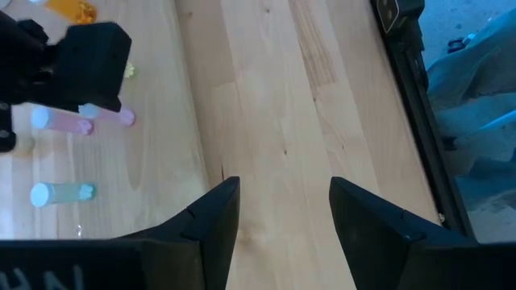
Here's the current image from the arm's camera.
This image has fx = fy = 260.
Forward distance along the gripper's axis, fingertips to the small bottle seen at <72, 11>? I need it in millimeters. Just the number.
301
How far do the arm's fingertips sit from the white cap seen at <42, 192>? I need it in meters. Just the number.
0.305
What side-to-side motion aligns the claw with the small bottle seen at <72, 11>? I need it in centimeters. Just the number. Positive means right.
-27.0
